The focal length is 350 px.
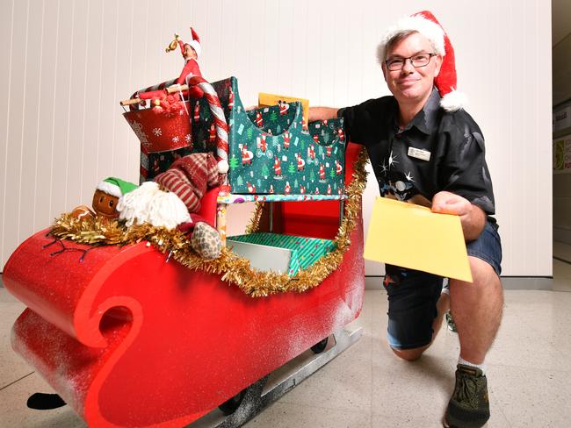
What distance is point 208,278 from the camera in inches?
26.3

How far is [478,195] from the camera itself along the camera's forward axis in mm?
883

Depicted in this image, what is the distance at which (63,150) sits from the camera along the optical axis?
6.27ft

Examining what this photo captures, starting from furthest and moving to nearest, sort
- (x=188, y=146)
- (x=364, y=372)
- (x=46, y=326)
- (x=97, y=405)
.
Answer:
1. (x=364, y=372)
2. (x=188, y=146)
3. (x=46, y=326)
4. (x=97, y=405)

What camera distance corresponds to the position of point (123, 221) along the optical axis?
0.62m

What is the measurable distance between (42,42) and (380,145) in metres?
1.94

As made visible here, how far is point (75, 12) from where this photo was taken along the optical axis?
74.0 inches

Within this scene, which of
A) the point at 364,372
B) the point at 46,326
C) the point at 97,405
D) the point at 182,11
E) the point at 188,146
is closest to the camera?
the point at 97,405

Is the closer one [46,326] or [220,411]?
[46,326]

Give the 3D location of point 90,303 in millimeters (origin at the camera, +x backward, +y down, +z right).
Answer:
(-495, 126, -276)

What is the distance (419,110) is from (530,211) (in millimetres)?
1378

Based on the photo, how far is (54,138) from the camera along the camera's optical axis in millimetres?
1912

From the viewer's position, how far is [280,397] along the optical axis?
2.92 feet

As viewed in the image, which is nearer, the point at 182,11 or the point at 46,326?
the point at 46,326

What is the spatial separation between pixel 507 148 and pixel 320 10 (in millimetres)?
1269

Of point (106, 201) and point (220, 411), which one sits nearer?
point (106, 201)

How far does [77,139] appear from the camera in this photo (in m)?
1.90

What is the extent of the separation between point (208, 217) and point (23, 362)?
83 cm

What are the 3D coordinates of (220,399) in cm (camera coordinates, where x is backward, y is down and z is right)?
(-71, 38, -13)

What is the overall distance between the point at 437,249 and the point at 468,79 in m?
1.58

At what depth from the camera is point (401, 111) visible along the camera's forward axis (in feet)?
3.50

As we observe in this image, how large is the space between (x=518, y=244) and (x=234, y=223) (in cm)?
156

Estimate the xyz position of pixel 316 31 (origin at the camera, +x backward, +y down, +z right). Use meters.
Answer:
(-1.85, -0.97, 0.16)
